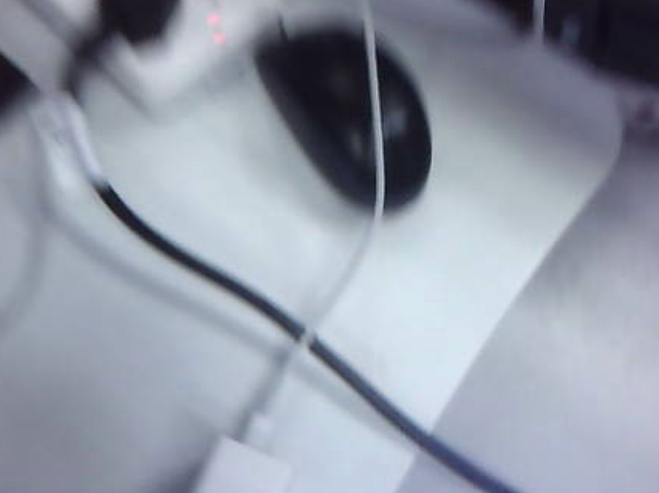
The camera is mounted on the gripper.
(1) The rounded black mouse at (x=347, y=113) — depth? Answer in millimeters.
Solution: 310 mm
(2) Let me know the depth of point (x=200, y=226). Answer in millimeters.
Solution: 310 mm
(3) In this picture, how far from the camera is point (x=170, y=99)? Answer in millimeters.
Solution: 329 mm
